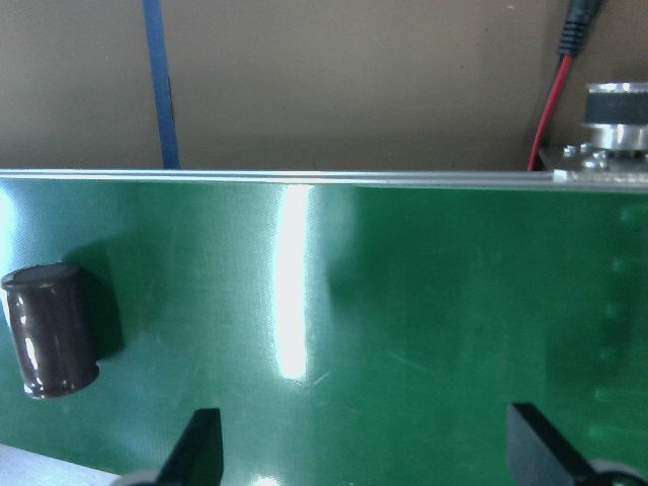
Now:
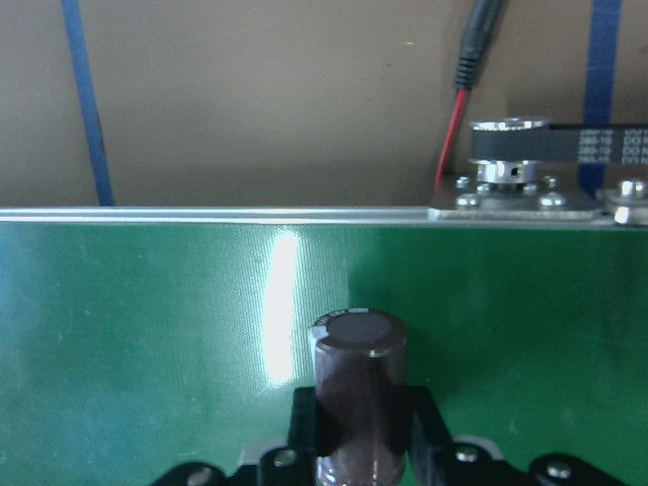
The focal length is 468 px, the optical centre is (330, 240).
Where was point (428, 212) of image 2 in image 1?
[553, 174]
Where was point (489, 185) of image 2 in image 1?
[606, 152]
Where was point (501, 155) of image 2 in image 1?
[623, 119]
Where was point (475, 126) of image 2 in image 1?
[592, 88]
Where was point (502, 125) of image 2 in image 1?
[626, 85]
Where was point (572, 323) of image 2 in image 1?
out of view
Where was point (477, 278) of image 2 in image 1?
[604, 245]
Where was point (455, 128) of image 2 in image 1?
[556, 97]
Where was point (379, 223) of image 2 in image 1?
[499, 184]
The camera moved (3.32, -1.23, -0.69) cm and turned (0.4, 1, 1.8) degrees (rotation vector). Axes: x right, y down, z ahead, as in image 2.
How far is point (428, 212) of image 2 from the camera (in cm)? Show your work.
Same point in image 1: (553, 174)
Lens distortion: small
Without the rotation = (553, 174) rotated by (-0.4, -1, -1.8) degrees = (541, 171)
Parallax in x = 541 − 428 = 113 px
Pixels from centre = 541 − 330 = 211 px
Depth = (focal length × move right − pixels from centre × move ahead) ÷ parallax = (468 × 3.32 − 211 × (-0.69)) ÷ 113 = (1553.76 − (-145.59)) ÷ 113 = 1699.35 ÷ 113 = 15.0 cm
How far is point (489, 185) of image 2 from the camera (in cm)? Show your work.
Same point in image 1: (606, 152)
Lens distortion: small
Without the rotation = (606, 152) rotated by (-0.4, -1, -1.8) degrees = (592, 148)
Parallax in x = 592 − 489 = 103 px
Pixels from centre = 592 − 330 = 262 px
Depth = (focal length × move right − pixels from centre × move ahead) ÷ parallax = (468 × 3.32 − 262 × (-0.69)) ÷ 103 = (1553.76 − (-180.78)) ÷ 103 = 1734.54 ÷ 103 = 16.8 cm
